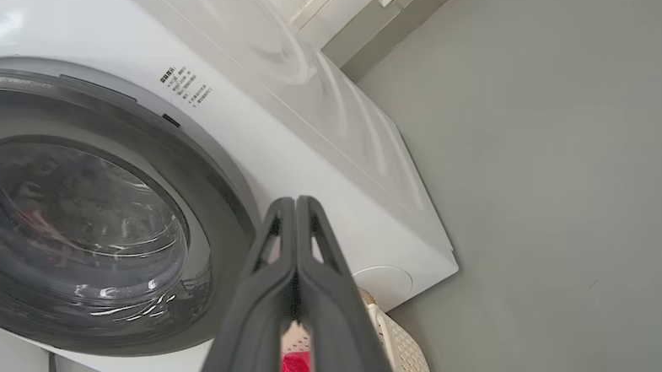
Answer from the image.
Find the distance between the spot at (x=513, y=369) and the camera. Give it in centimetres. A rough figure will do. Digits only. 53
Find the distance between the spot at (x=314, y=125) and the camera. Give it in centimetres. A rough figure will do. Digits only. 48
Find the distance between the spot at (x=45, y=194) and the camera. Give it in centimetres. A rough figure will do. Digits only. 49
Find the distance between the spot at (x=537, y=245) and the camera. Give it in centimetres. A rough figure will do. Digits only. 59
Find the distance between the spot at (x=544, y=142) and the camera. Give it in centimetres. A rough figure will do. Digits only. 68
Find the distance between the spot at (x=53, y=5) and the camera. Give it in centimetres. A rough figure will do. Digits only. 32
